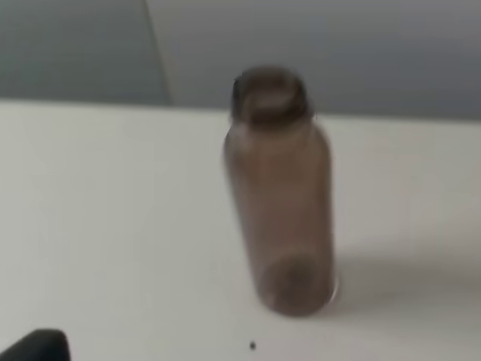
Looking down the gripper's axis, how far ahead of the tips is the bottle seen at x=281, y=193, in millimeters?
270 millimeters
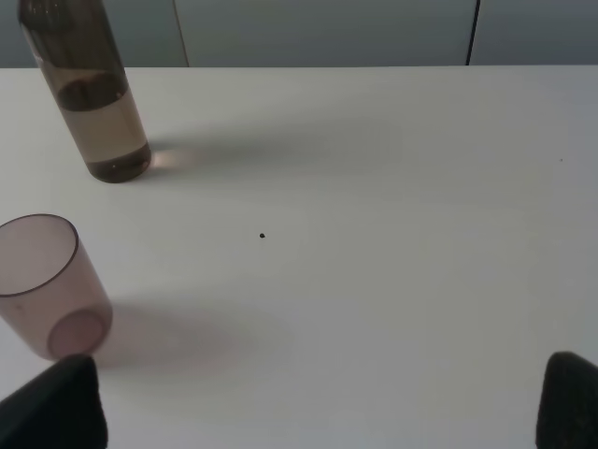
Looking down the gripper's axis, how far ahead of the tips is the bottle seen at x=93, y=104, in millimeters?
402 millimeters
